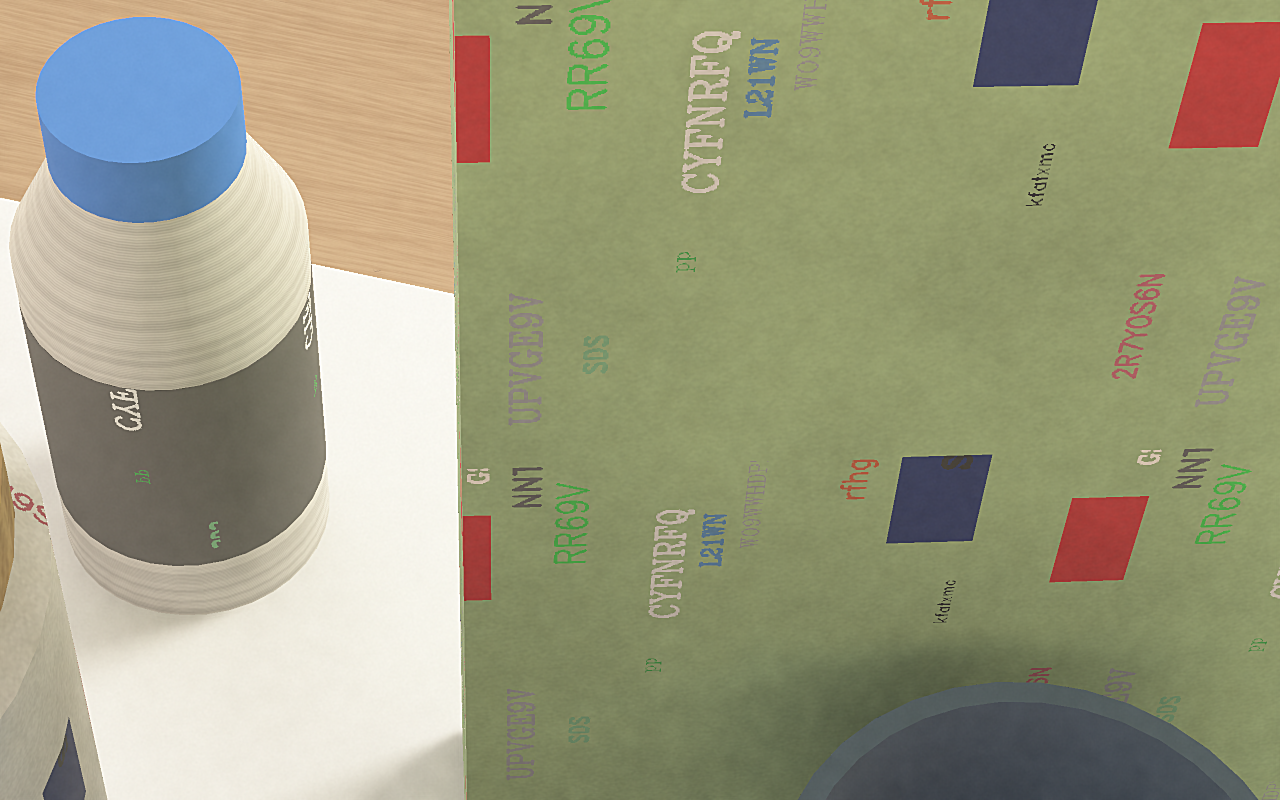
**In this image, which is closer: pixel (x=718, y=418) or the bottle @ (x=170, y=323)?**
It's pixel (x=718, y=418).

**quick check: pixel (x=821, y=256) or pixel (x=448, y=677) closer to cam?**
Pixel (x=821, y=256), by the look of it.

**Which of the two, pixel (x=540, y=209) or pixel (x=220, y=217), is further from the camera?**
Looks like pixel (x=220, y=217).

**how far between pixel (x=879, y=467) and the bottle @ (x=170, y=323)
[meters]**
It comes to 0.134 m.

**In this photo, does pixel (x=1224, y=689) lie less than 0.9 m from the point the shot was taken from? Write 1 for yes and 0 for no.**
1

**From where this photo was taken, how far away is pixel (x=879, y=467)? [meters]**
Close to 0.336 m.

